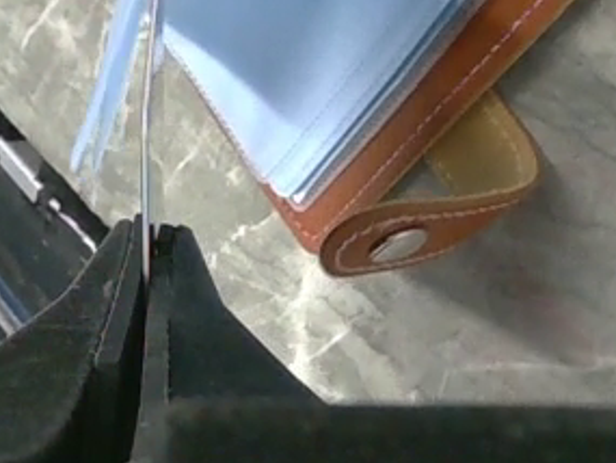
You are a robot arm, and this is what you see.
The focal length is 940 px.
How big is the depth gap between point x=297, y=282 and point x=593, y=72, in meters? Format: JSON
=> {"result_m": 0.071}
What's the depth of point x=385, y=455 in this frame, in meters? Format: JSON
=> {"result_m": 0.034}
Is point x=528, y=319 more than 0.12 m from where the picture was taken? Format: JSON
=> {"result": true}
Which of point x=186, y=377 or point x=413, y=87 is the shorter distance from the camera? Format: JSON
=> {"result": "point x=186, y=377"}
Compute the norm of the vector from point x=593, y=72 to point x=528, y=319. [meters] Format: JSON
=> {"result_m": 0.050}
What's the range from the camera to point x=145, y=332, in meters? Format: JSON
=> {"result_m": 0.097}
